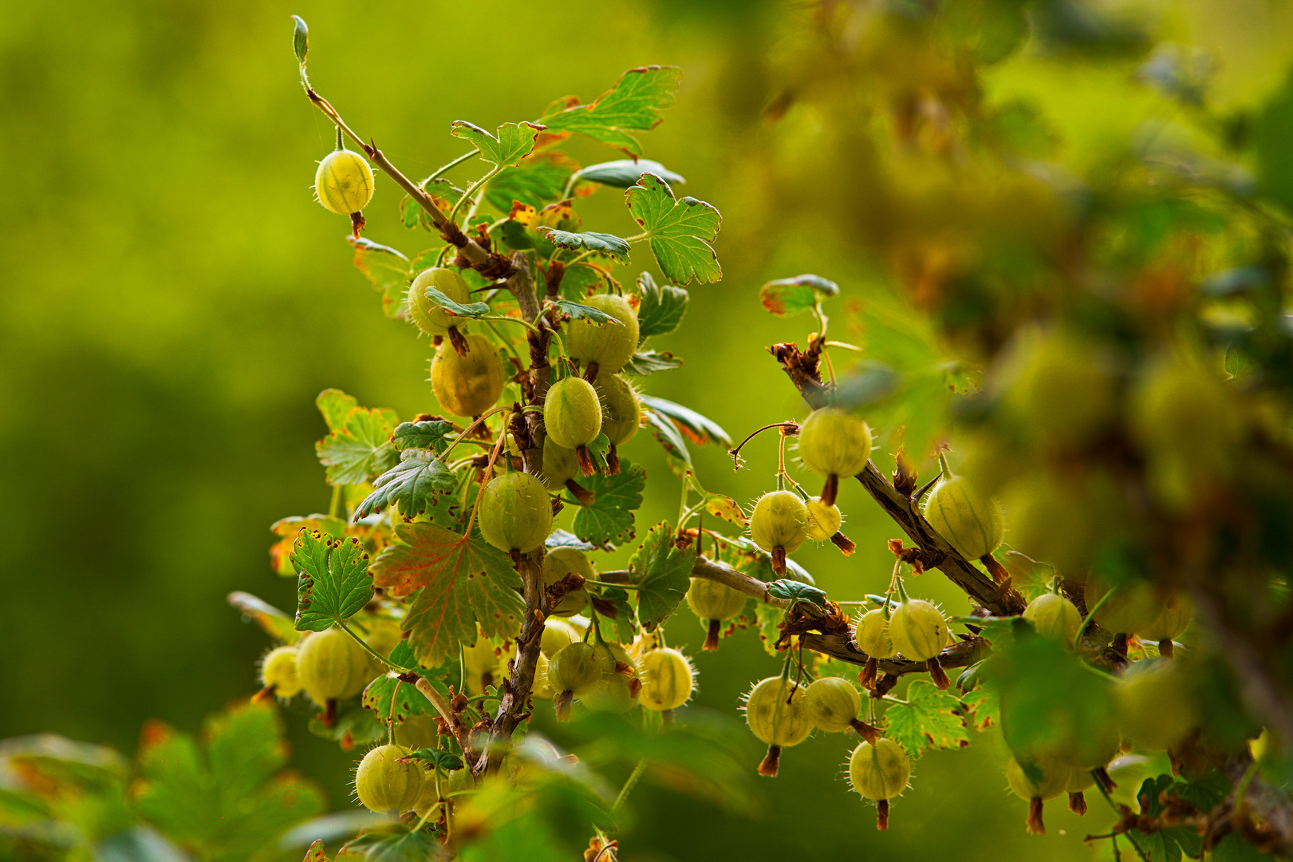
The physical width of the hairy gooseberry at <776, 718> comes out to 1.7 centimetres.
The physical width of the gooseberry at <467, 377> comes out to 1.9 centimetres.
Lengthwise, the hairy gooseberry at <776, 718> comes in at around 2.5 centimetres.
The length of the shaded leaf at <676, 231> is about 3.3 centimetres.
Seen from the camera, the hairy gooseberry at <776, 718> lies at a depth of 33.2 centimetres.
